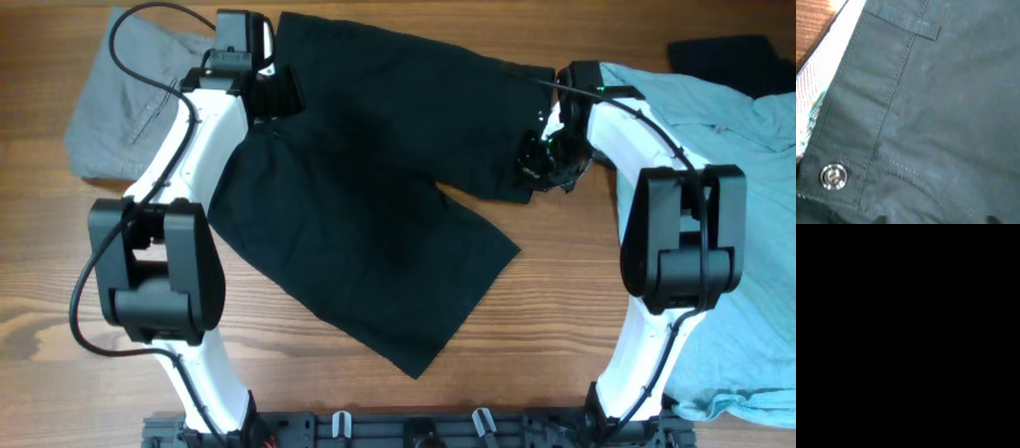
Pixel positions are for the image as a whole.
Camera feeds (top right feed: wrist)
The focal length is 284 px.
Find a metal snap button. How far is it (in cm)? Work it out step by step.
Position in the image: (835, 174)
Opposite edges: (820, 176), (846, 176)
Size in pixels = 846 − 820 = 26 px
True size ≈ 1.6 cm
Depth = focal length × true size / size in pixels = 284 × 1.6 / 26 = 17.5 cm
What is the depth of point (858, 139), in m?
0.187
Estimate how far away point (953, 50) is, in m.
0.207
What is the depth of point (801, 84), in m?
0.175
